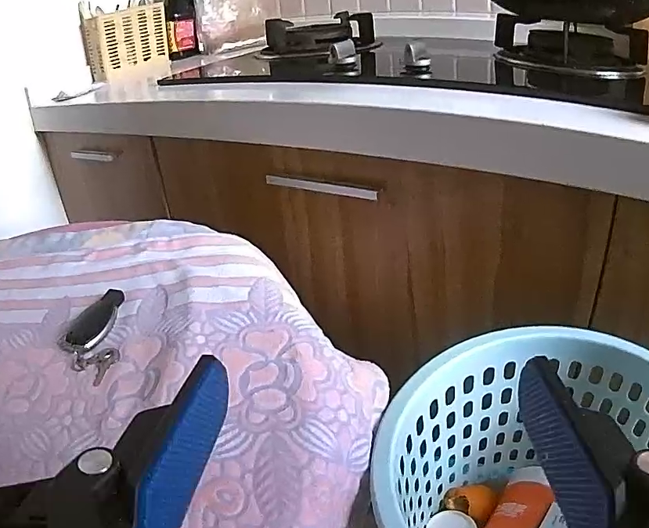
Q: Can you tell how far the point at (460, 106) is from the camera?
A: 15.9 inches
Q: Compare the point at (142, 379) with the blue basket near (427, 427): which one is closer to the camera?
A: the point at (142, 379)
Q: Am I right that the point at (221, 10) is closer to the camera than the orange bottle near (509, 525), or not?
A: no
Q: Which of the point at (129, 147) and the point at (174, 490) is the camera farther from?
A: the point at (129, 147)
